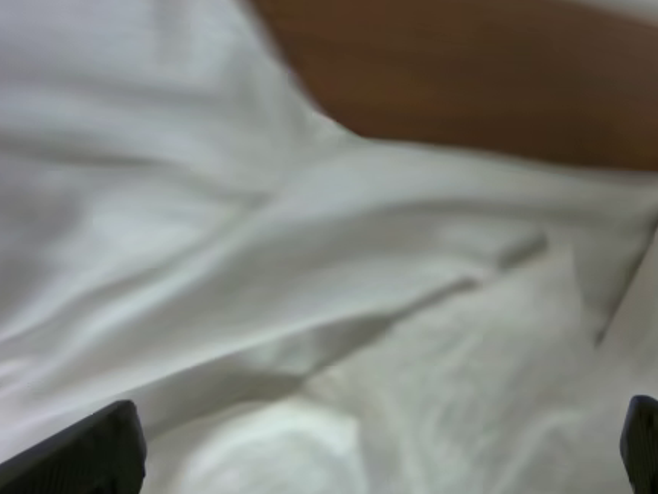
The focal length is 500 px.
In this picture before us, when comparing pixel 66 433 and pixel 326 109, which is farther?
pixel 326 109

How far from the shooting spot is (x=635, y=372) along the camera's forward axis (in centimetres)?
27.2

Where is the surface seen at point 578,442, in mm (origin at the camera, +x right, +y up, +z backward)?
(131, -103, -245)

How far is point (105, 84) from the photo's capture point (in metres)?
0.211

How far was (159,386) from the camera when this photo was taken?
190 millimetres

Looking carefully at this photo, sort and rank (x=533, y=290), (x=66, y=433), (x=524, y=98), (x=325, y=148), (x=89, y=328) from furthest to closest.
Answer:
1. (x=524, y=98)
2. (x=533, y=290)
3. (x=325, y=148)
4. (x=89, y=328)
5. (x=66, y=433)

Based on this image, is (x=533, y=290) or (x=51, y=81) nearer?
(x=51, y=81)

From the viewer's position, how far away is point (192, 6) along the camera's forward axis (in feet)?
0.765

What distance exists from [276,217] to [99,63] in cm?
9.4

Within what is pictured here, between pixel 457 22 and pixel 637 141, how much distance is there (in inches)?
6.16

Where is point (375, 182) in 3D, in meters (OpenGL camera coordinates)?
(0.023, 0.032, -0.243)

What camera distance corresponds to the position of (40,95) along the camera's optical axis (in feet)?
0.662

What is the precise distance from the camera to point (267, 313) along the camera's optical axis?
20.9 cm

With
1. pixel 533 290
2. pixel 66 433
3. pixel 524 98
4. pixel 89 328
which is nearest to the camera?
pixel 66 433

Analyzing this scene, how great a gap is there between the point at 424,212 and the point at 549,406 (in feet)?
0.394

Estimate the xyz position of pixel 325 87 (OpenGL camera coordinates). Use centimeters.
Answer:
(-0.1, 7.8, -24.6)

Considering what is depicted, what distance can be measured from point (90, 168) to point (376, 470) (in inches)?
6.59

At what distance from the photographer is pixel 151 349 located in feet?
0.629

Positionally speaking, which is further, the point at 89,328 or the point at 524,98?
the point at 524,98

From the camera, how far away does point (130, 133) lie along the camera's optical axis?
209 millimetres

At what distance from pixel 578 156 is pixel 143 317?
10.42 inches

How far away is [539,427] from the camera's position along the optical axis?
24.0 centimetres

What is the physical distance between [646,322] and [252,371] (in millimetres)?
243
